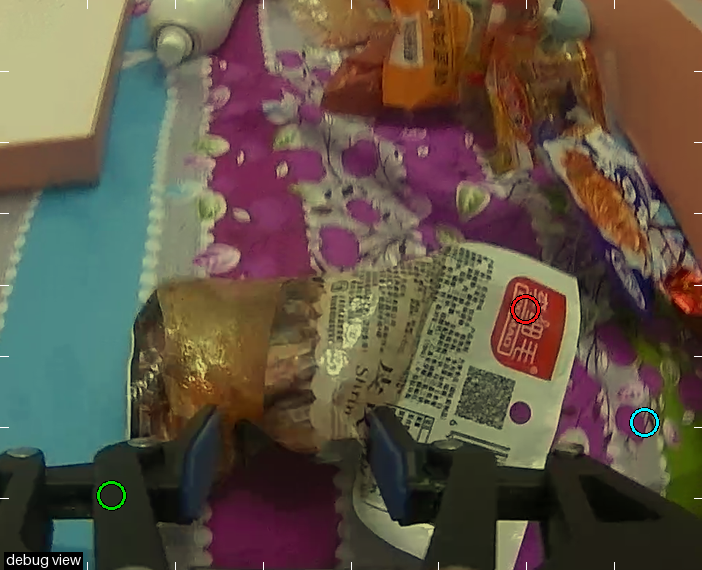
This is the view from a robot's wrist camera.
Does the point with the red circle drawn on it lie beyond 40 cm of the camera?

No

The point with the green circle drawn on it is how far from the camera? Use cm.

The depth is 7.7 cm.

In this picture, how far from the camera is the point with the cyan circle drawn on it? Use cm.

It's about 22.6 cm away.

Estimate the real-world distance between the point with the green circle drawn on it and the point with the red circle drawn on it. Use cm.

Looks like 14.1 cm.

